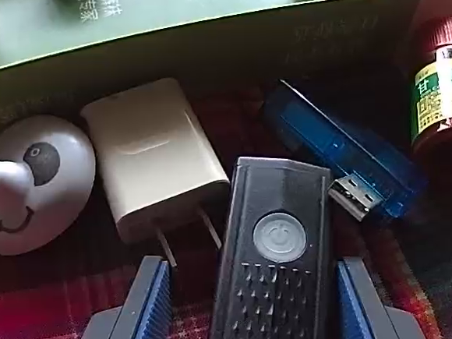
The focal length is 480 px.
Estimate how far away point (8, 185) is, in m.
0.12
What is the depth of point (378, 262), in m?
0.13
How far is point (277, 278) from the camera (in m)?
0.11
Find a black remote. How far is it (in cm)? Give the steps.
Position in the image: (272, 285)
Endpoints: (217, 278), (335, 297)
Apparent span = sqrt((335 - 217)^2 + (297 - 278)^2) = 120 px
Actual span ≈ 2.7 cm
Distance = focal length * actual span / apparent span = 480 * 2.7 / 120 = 10.8 cm
